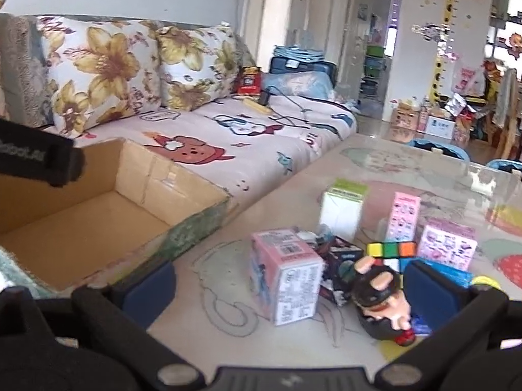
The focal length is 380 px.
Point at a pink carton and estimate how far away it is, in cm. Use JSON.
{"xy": [291, 283], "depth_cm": 30.7}
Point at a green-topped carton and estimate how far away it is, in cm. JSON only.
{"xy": [342, 207], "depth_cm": 43.3}
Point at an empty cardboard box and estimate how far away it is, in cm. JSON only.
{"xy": [90, 215], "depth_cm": 46.0}
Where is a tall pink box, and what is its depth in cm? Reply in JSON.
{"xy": [405, 217], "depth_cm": 43.8}
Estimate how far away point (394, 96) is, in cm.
409.0
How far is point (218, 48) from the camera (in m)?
1.514
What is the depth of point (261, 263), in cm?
32.6
